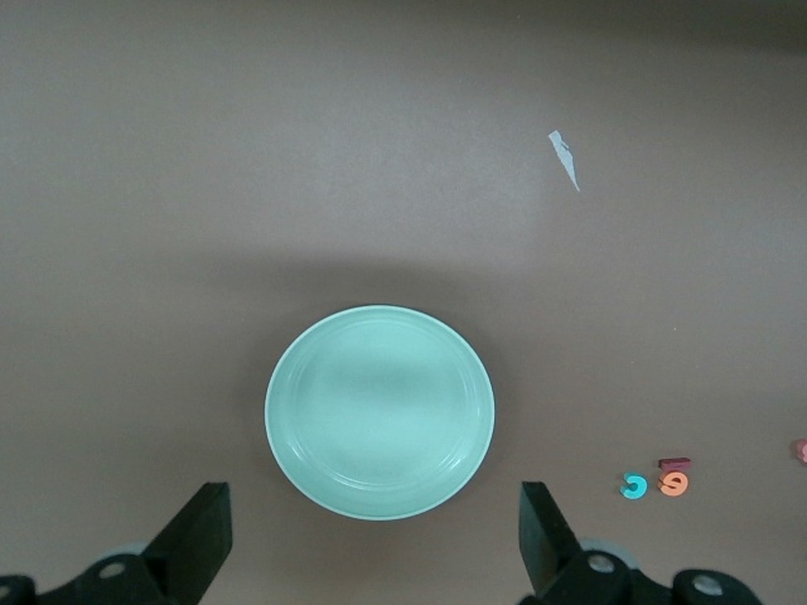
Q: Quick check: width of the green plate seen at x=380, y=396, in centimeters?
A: 19.7 centimeters
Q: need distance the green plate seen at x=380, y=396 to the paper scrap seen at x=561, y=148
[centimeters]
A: 26.7 centimeters
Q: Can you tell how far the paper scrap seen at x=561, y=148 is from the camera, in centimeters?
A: 41.2 centimeters
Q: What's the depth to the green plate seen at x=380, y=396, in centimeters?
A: 44.2 centimeters
